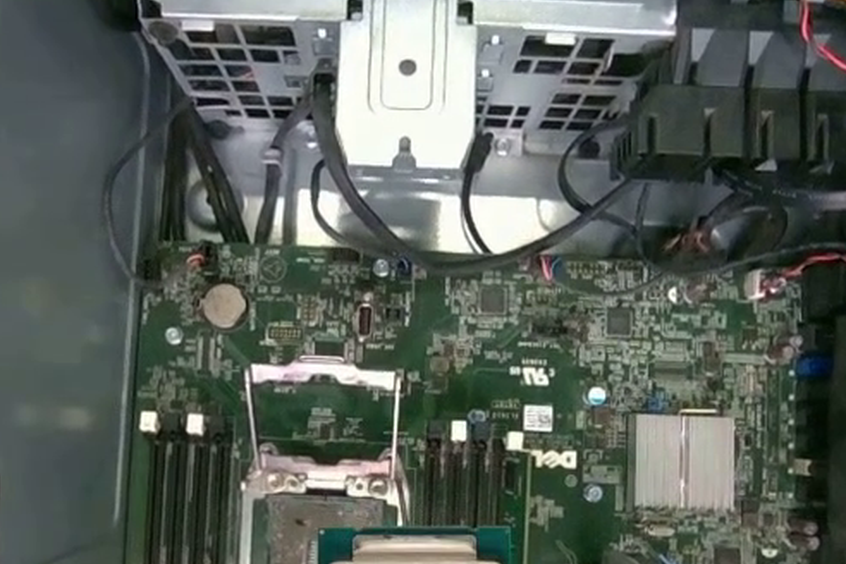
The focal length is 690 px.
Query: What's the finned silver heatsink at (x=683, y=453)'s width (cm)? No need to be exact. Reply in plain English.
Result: Close to 4 cm.
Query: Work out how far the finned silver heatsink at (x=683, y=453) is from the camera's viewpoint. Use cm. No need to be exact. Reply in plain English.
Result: Roughly 30 cm from the viewpoint.
